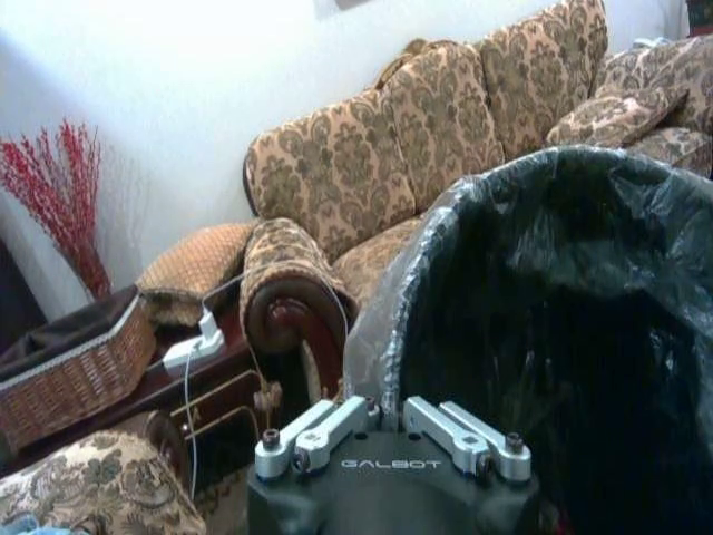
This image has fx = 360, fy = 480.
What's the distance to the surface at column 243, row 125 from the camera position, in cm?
189.2 cm.
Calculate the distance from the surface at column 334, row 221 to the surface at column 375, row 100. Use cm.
50.0 cm.
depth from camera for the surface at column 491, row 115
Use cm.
190.6 cm.
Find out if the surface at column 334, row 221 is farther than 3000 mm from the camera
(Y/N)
N.
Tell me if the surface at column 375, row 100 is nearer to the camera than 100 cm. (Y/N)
N.
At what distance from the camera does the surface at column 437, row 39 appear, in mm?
2075 mm.
